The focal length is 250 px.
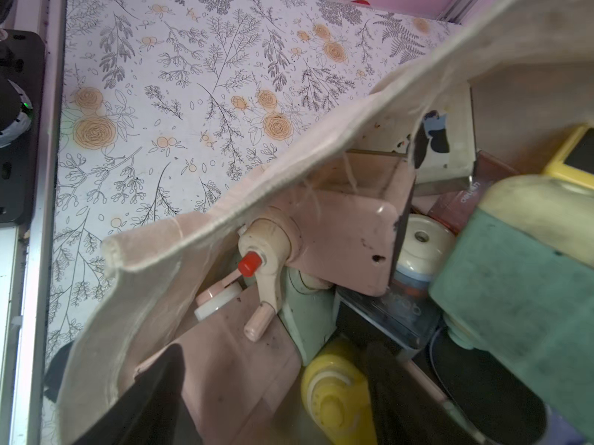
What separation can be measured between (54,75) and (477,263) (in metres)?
0.398

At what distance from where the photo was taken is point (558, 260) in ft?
0.349

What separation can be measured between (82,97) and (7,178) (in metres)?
0.107

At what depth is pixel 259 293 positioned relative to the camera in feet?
0.469

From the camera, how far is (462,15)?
0.579m

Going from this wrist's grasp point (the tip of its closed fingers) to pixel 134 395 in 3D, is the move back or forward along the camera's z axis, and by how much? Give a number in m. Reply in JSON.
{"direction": "back", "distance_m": 0.030}

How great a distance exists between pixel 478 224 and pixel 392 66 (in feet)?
1.381

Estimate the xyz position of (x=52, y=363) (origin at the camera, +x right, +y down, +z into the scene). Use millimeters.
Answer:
(-178, 96, 166)

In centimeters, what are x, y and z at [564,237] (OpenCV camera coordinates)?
(10.1, 0.5, 10.6)

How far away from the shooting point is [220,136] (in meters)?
0.289

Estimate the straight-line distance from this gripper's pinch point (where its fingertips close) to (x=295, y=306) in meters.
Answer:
0.066

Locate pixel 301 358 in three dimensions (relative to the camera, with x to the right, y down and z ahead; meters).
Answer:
(0.002, 0.082, 0.164)

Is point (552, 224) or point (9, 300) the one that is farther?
point (9, 300)

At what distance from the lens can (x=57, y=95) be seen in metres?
0.236

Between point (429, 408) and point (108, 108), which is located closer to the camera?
point (429, 408)

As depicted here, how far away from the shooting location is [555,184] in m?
0.115

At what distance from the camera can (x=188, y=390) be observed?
0.113 meters

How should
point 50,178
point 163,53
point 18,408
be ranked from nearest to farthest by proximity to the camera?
point 18,408
point 50,178
point 163,53

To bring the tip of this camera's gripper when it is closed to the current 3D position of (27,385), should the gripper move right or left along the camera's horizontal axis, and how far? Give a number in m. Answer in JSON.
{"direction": "left", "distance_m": 0.194}

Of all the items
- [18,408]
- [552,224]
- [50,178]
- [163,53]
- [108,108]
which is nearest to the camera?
[552,224]

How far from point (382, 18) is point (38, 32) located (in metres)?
0.534

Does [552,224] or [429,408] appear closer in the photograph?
[429,408]

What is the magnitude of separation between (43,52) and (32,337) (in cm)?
26.8

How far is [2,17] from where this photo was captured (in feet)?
0.734

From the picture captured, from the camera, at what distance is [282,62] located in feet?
1.185

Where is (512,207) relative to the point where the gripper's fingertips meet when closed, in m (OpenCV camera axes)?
(0.100, -0.055, 0.020)

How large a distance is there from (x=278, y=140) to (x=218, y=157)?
0.267ft
